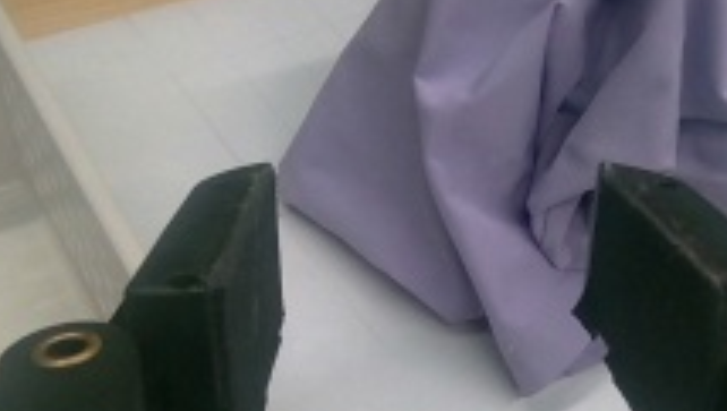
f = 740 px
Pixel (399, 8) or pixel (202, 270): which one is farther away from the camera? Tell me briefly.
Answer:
Pixel (399, 8), it's more distant.
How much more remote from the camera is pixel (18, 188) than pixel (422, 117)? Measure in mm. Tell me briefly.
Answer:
51 mm, approximately.
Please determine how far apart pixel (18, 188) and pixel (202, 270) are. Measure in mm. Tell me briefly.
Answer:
My estimate is 247 mm.
